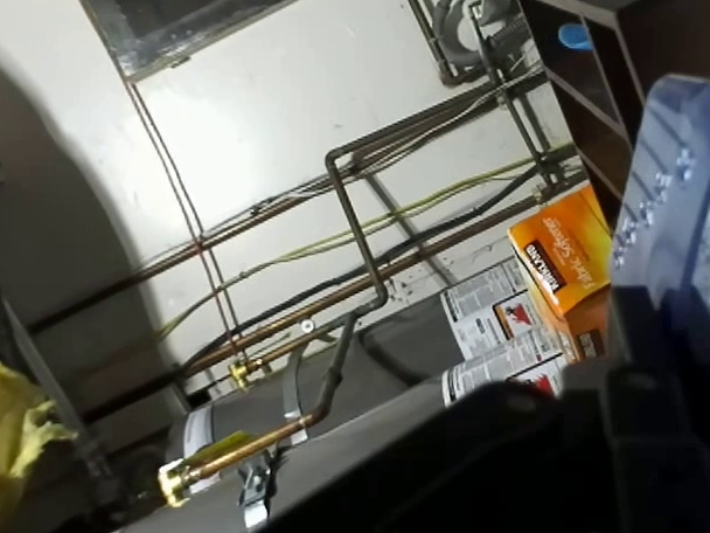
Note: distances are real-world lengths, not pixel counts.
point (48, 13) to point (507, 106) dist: 5.2 feet
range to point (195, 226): 9.7 feet
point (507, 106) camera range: 8.5 feet
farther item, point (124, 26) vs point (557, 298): Point (124, 26)
